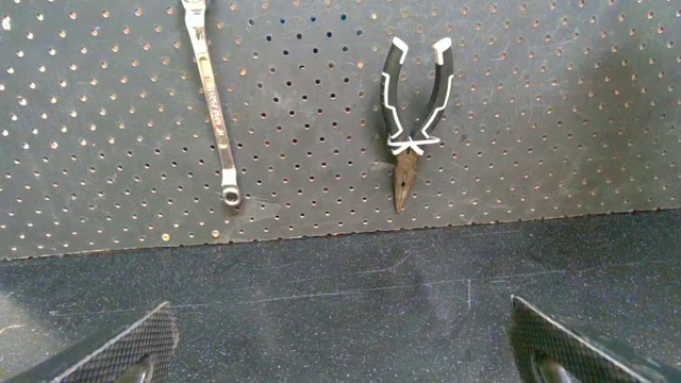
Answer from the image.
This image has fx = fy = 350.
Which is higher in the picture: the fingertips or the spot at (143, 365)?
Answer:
In the picture, the fingertips appear higher than the spot at (143, 365).
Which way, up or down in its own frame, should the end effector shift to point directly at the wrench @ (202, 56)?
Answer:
It's up in the gripper's frame.
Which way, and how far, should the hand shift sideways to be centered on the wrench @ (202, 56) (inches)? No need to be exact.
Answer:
About 5in to the left, I think.
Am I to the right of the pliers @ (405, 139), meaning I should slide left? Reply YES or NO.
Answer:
NO
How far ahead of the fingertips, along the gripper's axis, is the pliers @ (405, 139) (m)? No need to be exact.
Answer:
Estimated 0.25m.
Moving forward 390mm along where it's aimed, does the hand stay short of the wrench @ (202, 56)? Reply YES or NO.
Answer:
NO
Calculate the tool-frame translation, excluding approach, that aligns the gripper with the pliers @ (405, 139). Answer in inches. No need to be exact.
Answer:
Move 2in to the right and 1in down.
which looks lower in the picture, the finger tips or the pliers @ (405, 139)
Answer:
In the picture, the finger tips appear lower than the pliers @ (405, 139).
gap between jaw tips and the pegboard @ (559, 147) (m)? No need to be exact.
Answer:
It's 0.35m.
